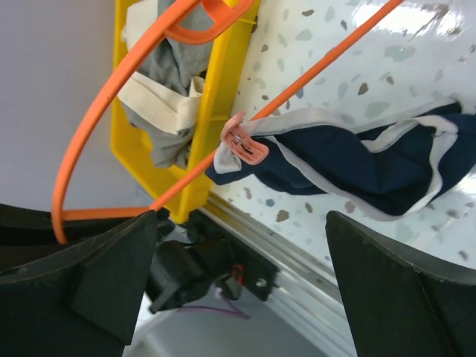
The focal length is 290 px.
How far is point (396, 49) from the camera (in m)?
0.260
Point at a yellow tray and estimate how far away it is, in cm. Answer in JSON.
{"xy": [131, 145], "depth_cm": 59.0}
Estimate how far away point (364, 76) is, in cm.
28.4
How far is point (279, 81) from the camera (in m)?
0.351
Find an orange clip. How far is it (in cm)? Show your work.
Location: (251, 152)
Edges: (228, 120), (257, 163)
Apparent size = sqrt((257 - 228)**2 + (163 - 120)**2) = 52 px
True size ~ 3.5 cm
Distance = focal length * true size / apparent size = 290 * 3.5 / 52 = 19.5 cm
